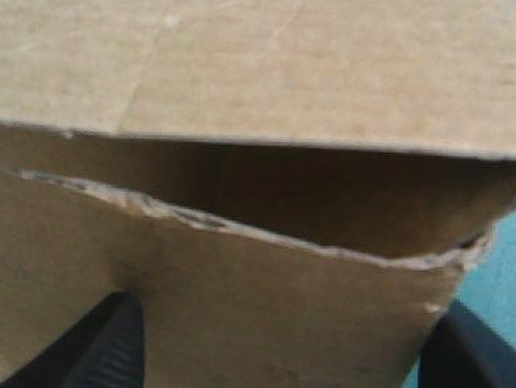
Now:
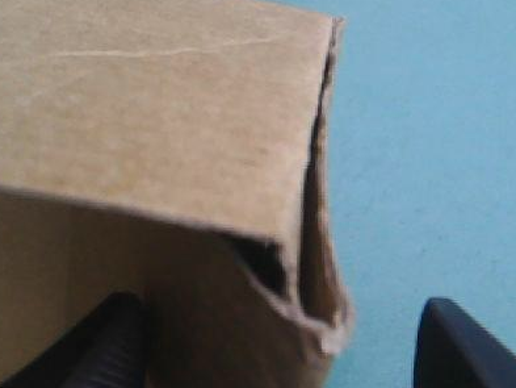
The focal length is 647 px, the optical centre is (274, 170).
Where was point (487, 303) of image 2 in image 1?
out of view
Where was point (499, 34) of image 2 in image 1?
out of view
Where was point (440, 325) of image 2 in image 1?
on the gripper
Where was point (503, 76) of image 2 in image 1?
out of view
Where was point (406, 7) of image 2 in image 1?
out of view
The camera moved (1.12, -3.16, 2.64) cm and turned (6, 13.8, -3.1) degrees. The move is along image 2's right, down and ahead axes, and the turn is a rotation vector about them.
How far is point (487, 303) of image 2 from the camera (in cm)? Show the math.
In image 1: out of view, so can't triangulate
Depth ≈ 28.0 cm
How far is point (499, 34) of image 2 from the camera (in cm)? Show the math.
In image 1: out of view, so can't triangulate
Depth ≈ 30.5 cm
